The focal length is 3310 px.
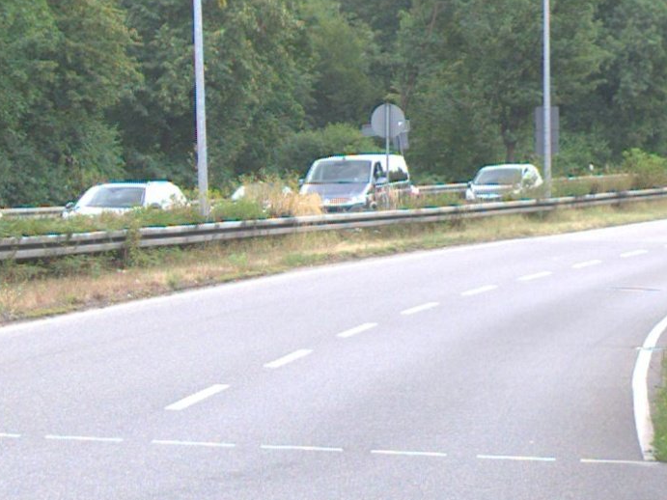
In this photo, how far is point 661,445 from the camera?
23103mm

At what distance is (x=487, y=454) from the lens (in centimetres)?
2157

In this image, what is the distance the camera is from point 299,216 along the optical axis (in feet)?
201

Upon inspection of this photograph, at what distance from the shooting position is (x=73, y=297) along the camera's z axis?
39.4 meters

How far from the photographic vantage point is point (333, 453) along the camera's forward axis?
830 inches

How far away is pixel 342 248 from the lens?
59.1m

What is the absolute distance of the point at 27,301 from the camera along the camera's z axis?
1489 inches

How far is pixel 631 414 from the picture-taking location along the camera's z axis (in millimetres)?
26085
